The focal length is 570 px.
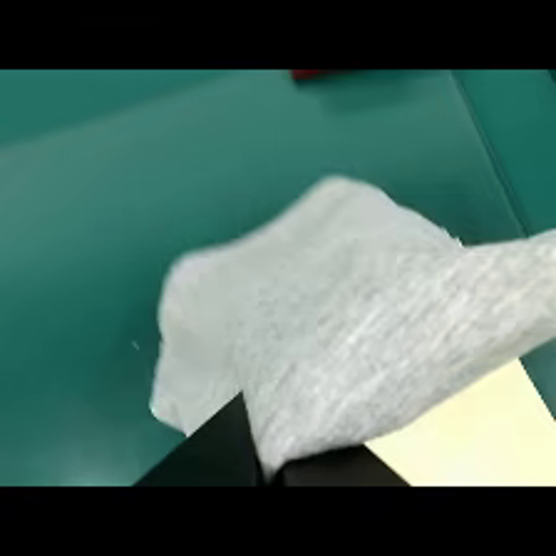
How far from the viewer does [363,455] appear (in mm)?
114

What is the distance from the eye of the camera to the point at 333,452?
11.5cm

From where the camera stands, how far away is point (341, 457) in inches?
4.45

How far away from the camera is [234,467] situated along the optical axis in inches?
4.40

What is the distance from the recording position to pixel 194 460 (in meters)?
0.113

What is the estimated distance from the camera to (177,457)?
11.5 centimetres
